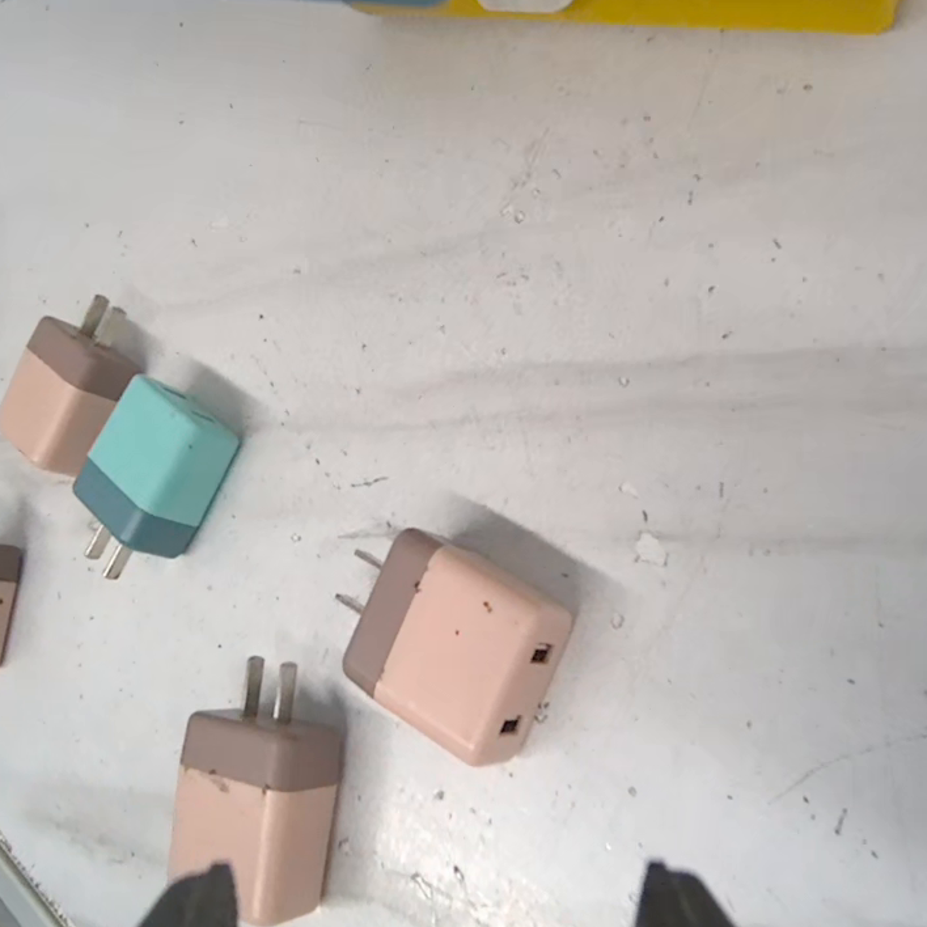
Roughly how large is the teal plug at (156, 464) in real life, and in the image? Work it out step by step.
Physical size: about 4.9 cm
Edges: (117, 541), (190, 401)
Size in pixels = sqrt((190 - 117)^2 + (541 - 401)^2) = 158 px
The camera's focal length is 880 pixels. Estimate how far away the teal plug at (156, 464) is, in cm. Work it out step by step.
Depth = focal length * physical size / size in pixels = 880 * 4.9 / 158 = 27.3 cm
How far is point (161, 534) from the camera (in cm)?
29.4
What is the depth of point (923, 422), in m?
0.198
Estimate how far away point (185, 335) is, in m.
0.335
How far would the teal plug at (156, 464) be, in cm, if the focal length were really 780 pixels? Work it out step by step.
Depth = focal length * physical size / size in pixels = 780 * 4.9 / 158 = 24.2 cm
